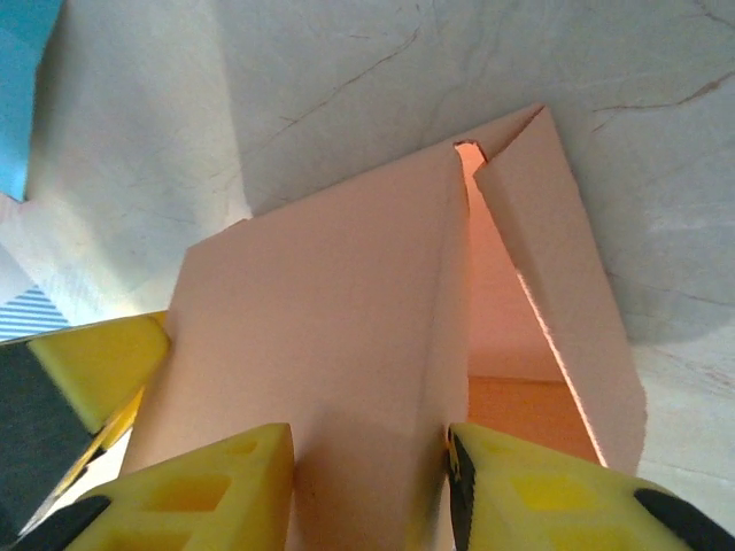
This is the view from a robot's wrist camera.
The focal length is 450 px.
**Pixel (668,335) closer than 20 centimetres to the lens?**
Yep

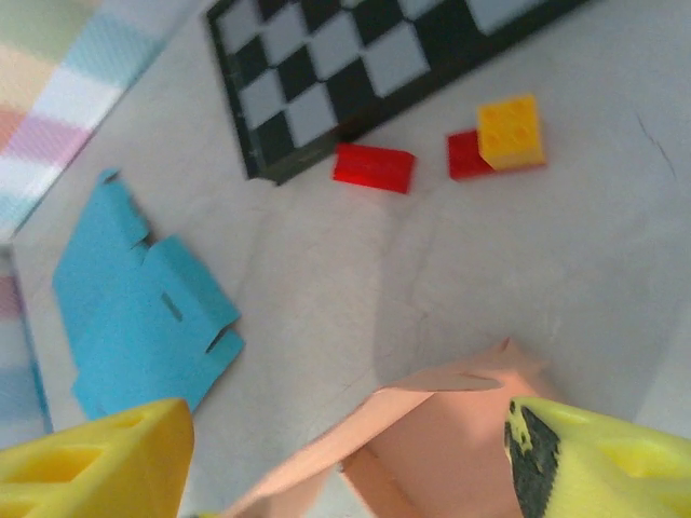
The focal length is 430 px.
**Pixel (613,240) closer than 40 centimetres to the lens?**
Yep

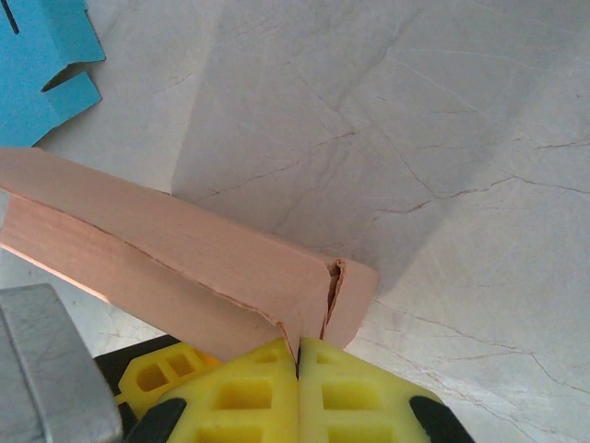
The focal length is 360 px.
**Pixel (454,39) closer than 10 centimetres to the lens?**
Nope

